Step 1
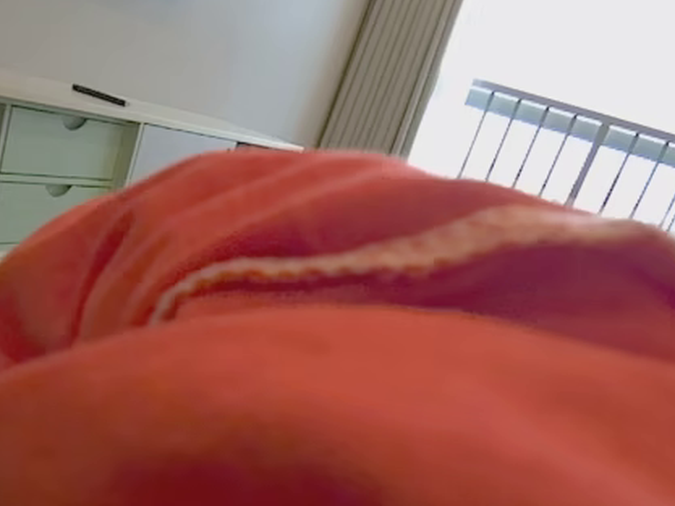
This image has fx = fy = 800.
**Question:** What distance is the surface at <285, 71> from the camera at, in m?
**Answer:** about 3.16 metres

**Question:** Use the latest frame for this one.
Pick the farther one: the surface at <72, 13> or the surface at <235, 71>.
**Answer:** the surface at <235, 71>

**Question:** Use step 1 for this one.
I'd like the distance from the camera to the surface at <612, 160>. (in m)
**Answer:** about 3.56 metres

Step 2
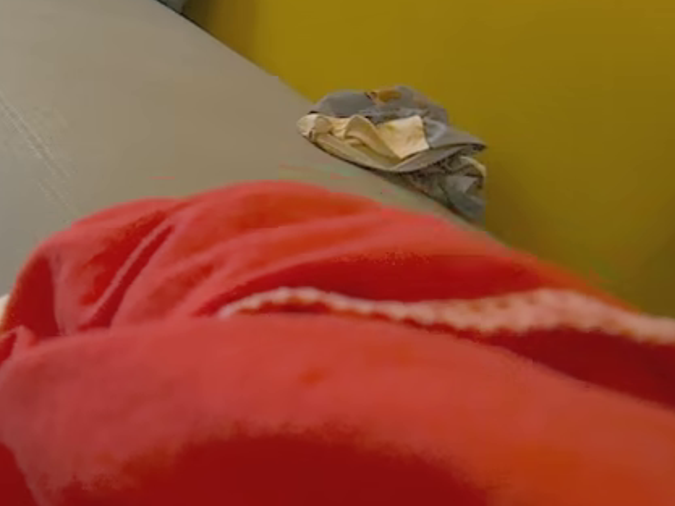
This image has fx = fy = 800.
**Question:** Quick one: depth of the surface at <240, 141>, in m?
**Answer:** about 0.78 metres

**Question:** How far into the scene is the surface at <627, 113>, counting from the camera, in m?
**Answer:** about 0.87 metres

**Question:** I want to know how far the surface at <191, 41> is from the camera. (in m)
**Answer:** about 1.08 metres

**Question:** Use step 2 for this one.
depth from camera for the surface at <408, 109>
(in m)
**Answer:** about 0.90 metres

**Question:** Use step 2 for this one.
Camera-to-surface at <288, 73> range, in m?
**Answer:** about 1.19 metres

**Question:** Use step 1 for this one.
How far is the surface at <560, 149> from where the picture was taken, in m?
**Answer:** about 3.61 metres

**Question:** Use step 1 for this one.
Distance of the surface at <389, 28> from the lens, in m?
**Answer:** about 3.58 metres

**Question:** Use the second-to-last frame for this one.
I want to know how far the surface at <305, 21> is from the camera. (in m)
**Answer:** about 3.16 metres

